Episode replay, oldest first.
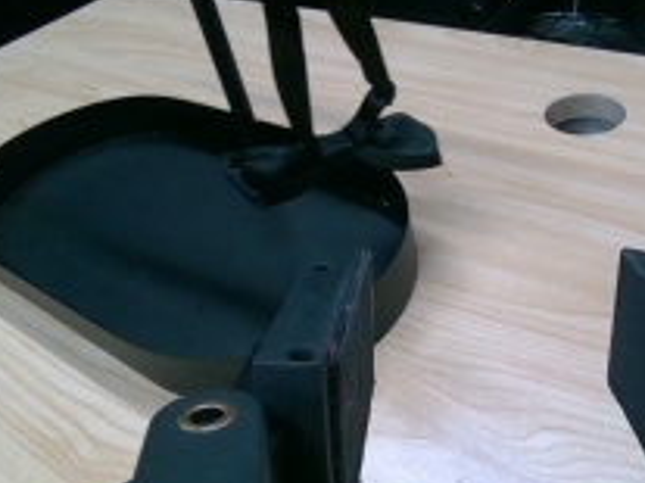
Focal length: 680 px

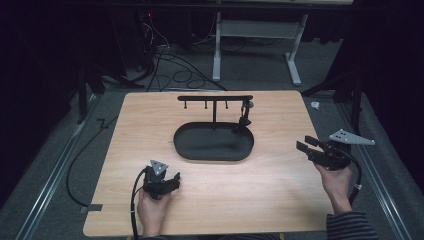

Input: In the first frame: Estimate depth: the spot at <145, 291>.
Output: About 36.6 cm
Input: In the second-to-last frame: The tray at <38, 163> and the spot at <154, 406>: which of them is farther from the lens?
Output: The tray at <38, 163>
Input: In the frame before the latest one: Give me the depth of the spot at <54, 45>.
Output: About 67.7 cm
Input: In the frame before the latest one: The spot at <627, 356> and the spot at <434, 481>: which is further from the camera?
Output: The spot at <434, 481>
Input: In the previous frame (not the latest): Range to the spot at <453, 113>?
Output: About 43.6 cm
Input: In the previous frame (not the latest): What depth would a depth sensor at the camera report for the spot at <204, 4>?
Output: About 35.8 cm
